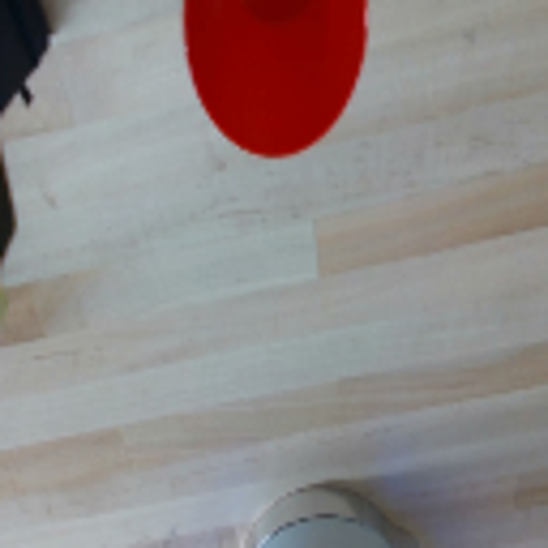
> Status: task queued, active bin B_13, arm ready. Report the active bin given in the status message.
B_13
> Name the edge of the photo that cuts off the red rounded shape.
The top edge
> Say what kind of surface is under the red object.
A pale wooden surface
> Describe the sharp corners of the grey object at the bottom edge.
It has none; it looks rounded.
> Measured from the camera, is the spot at pixel x=74, y=203 farther than the spot @ x=276, y=70?
yes
